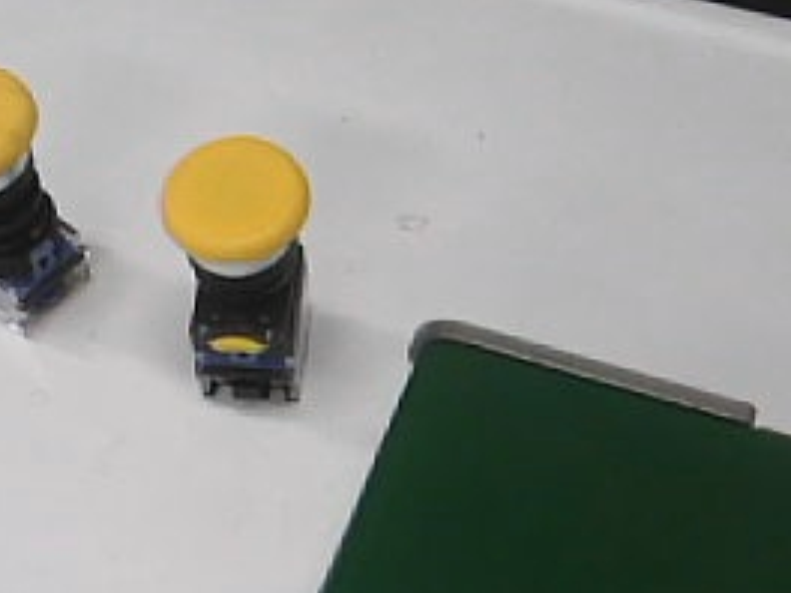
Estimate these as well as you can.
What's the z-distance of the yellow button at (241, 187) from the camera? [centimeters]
Depth: 37.0 cm.

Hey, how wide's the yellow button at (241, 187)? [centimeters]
It's about 3.6 cm across.

